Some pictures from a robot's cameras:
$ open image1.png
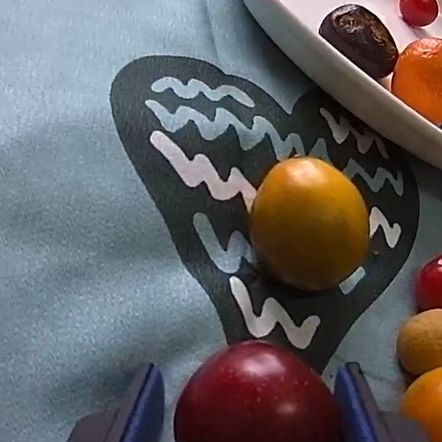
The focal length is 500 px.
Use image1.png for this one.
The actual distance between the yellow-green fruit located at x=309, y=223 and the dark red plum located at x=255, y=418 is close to 6.4 centimeters.
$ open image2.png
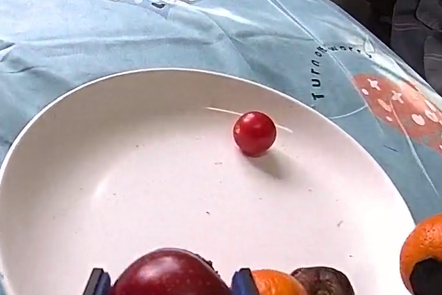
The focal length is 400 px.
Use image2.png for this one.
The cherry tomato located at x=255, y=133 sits 26.7 centimeters from the camera.
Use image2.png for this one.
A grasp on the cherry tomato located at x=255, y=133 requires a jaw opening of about 3.1 centimeters.
